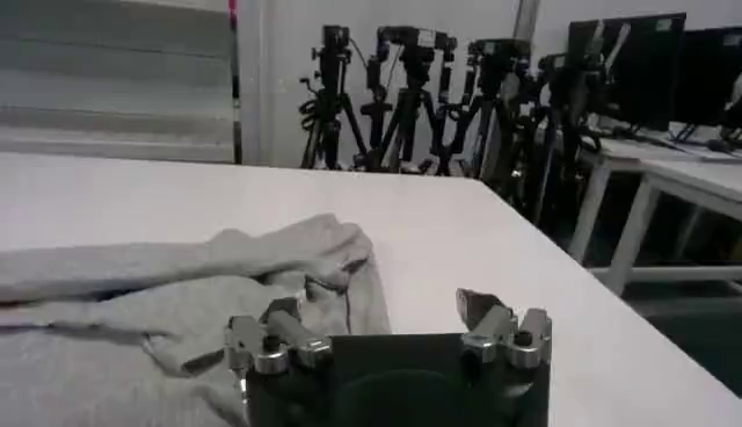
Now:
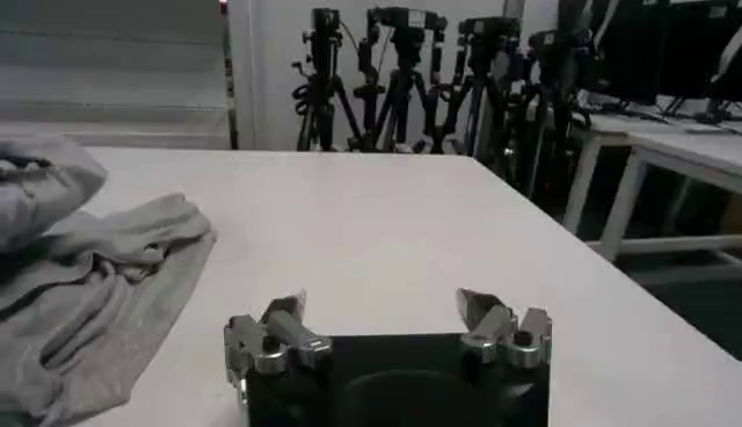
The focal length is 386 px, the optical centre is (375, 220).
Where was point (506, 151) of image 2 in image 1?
[513, 173]
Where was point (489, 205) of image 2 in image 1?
[496, 232]
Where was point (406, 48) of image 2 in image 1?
[415, 66]
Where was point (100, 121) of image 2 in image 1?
[106, 129]
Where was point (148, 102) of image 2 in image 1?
[156, 112]
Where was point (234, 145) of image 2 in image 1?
[238, 159]
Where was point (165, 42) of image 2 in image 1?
[175, 54]
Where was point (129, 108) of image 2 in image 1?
[136, 117]
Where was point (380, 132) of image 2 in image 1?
[386, 150]
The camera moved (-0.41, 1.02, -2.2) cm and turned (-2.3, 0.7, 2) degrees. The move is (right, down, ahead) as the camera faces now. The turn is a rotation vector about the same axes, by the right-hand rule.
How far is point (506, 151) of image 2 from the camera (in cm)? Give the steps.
Same point in image 1: (513, 173)
Lens distortion: small
Without the rotation = (513, 173) rotated by (2.3, -0.7, -2) degrees = (507, 153)
Shift in y = 153 − 151 = 2 px, too small to triangulate
Estimated depth ≈ 122.7 cm
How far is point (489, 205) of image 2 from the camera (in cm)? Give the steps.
Same point in image 1: (496, 232)
Lens distortion: small
Without the rotation = (496, 232) rotated by (2.3, -0.7, -2) degrees = (491, 212)
Shift in y = 212 − 205 = 7 px, too small to triangulate
Estimated depth ≈ 52.3 cm
